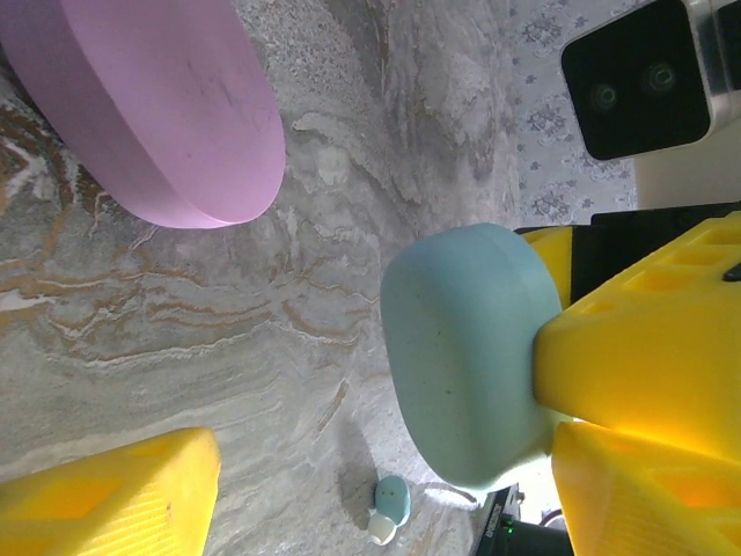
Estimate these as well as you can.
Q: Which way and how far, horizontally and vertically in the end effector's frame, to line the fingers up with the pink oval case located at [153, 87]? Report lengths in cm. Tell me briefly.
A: You'd move 3.9 cm left and 6.8 cm up.
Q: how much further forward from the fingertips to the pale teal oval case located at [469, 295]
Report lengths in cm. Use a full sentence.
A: The fingertips would come level with the pale teal oval case located at [469, 295] after a forward move of 0.5 cm.
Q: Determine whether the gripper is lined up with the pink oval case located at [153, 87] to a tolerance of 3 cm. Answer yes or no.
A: no
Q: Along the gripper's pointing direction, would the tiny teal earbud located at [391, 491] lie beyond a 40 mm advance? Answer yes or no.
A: yes
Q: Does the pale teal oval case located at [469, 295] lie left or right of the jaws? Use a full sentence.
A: Horizontally, the pale teal oval case located at [469, 295] is offset from the gripper to the right.
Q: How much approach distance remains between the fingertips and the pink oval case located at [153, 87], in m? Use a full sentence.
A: To be level with the pink oval case located at [153, 87], the gripper must still advance 0.014 m.
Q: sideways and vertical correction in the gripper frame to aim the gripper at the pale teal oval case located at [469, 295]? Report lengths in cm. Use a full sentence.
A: It's 1.6 cm right and 3.3 cm up in the gripper's frame.
